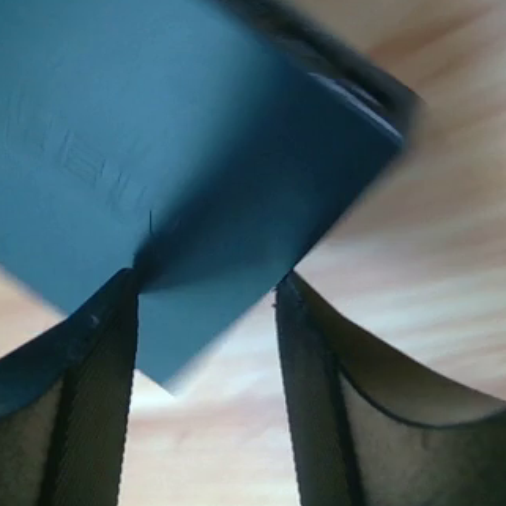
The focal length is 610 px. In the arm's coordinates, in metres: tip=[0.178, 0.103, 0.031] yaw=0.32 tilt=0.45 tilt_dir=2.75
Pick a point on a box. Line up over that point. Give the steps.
Box: at (30, 65)
Spot straight below the gripper: (207, 285)
Error right in the image ≈ -0.032 m
Error up in the image ≈ 0.056 m
Image right, in the arm's axes = (cos(yaw), sin(yaw)) = (cos(0.32), sin(0.32)) = (0.949, 0.315)
Image up, in the arm's axes = (-sin(yaw), cos(yaw)) = (-0.315, 0.949)
Move = error right × image right + error up × image up = -0.032 × (0.949, 0.315) + 0.056 × (-0.315, 0.949) = (-0.048, 0.043) m
Goal = tip + move = (0.178, 0.103) + (-0.048, 0.043) = (0.130, 0.146) m
Length of the move = √((-0.048)² + 0.043²) = 0.064 m
Lined up already (within 0.02 m)? 0.064 ≥ 0.02, so no
